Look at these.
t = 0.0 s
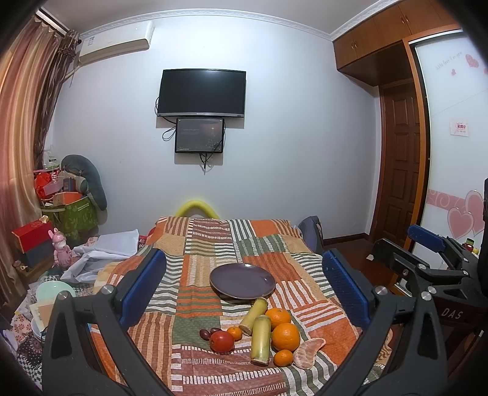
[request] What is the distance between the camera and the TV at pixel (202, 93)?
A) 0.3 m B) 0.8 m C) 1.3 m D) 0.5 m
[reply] C
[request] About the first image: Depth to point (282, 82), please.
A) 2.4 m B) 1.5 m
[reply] B
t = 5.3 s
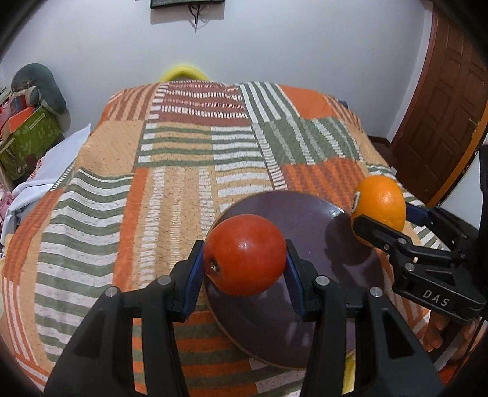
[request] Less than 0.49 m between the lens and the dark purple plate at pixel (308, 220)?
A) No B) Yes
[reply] B
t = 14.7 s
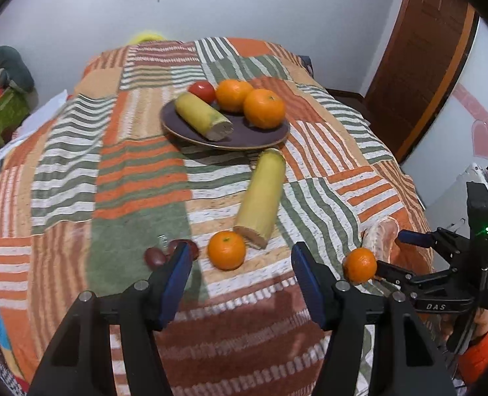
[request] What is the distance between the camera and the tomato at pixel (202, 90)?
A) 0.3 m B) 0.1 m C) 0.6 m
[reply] A
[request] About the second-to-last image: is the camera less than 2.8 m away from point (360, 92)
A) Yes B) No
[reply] A
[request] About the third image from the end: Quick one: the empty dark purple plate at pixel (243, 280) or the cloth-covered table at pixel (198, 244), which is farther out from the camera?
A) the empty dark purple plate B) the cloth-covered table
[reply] B
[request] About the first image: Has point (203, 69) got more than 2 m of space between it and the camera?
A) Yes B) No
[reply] B
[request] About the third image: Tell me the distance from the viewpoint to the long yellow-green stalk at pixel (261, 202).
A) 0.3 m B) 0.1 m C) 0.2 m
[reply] C
